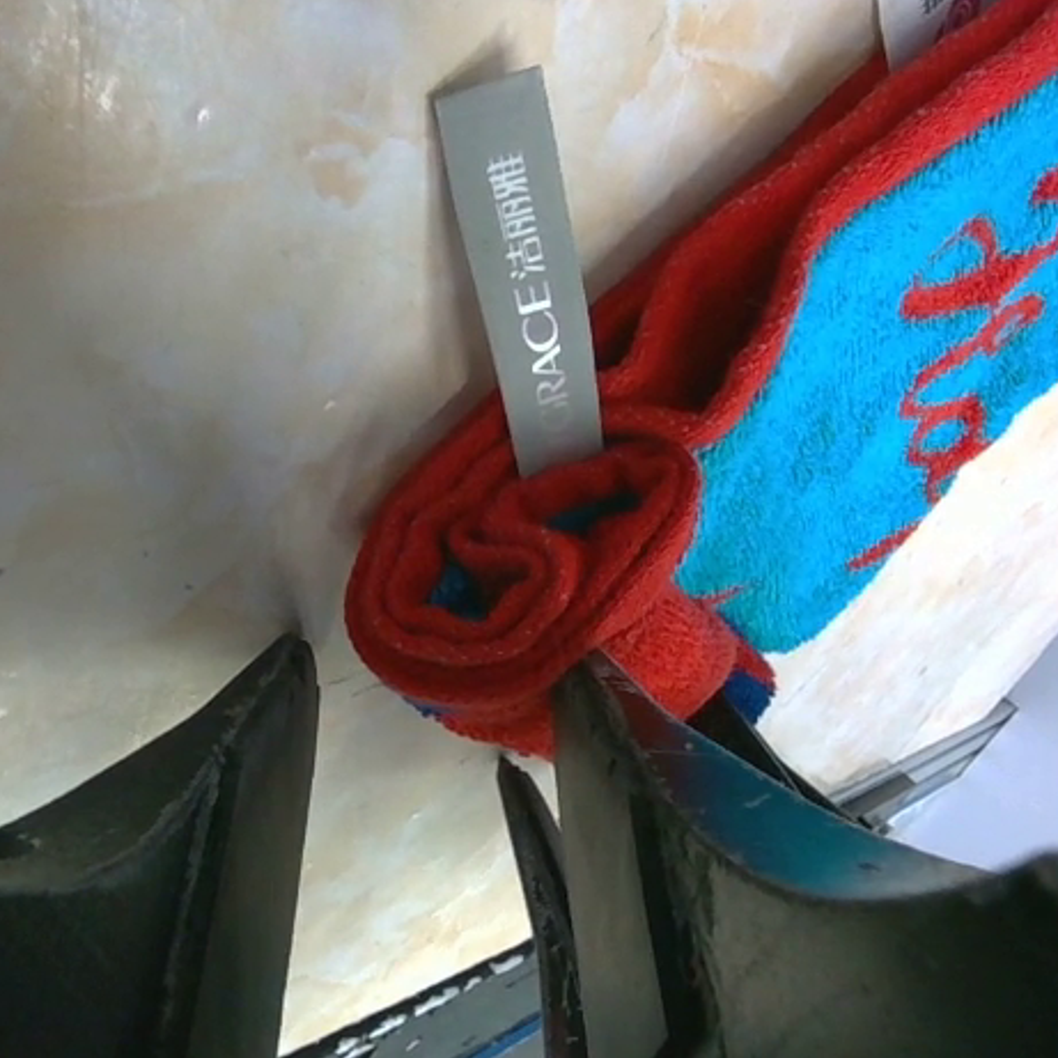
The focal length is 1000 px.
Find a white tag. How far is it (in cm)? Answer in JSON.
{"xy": [496, 129], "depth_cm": 11.0}
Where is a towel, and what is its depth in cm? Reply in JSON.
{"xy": [836, 336], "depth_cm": 16.2}
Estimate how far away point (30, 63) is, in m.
0.081
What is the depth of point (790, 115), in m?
0.146
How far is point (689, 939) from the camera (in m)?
0.067
